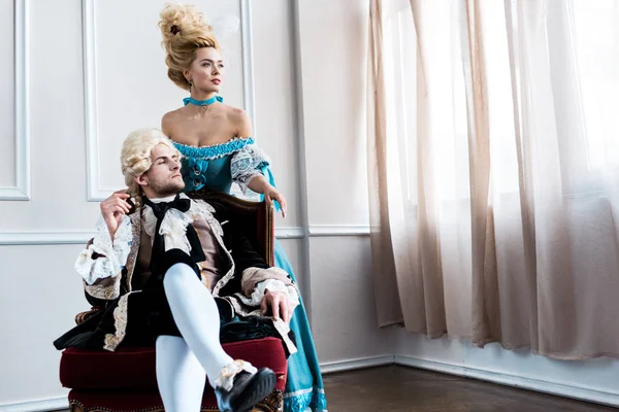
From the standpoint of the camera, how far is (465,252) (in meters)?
2.92

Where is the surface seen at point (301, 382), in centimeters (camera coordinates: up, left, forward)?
(-60, 3, 208)

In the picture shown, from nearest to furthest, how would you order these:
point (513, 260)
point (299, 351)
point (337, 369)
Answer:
point (299, 351) < point (513, 260) < point (337, 369)

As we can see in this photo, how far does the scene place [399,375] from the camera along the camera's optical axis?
3.14m

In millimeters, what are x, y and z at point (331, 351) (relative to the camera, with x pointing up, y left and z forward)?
(-788, -120, 3342)

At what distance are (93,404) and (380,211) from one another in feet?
6.70

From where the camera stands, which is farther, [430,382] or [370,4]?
[370,4]

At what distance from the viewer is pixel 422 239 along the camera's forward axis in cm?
305

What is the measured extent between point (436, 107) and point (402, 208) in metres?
0.57

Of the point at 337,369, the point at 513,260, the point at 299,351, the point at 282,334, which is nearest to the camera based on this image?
the point at 282,334

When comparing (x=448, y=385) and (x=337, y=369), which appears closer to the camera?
(x=448, y=385)

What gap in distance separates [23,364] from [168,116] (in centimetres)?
127

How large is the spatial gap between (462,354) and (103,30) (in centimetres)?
234

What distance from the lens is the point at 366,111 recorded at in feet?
11.5

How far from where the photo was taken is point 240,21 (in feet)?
11.0

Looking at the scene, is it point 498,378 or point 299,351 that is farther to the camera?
point 498,378

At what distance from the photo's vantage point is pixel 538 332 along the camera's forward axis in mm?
2477

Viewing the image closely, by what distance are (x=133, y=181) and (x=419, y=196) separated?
1608 millimetres

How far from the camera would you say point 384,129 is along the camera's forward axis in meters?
3.38

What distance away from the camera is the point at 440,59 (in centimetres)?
309

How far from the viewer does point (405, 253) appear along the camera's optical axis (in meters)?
3.26

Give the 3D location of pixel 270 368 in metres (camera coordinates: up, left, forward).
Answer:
(-0.43, 0.10, 1.65)

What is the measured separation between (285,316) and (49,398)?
58.5 inches
